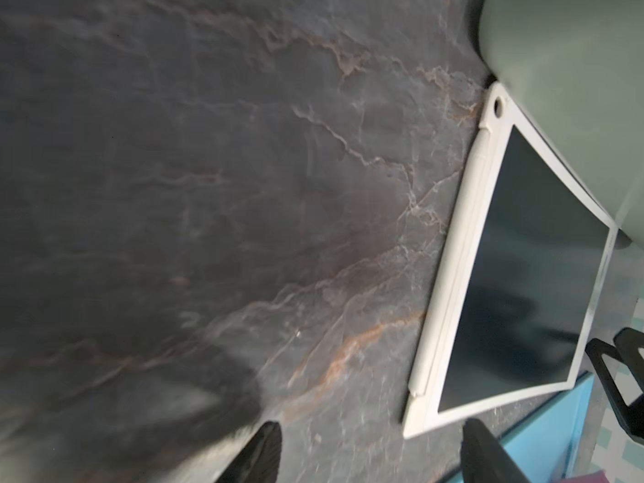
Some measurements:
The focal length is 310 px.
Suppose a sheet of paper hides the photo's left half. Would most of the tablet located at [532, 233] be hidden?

no

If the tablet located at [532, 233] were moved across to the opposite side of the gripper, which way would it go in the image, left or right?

left

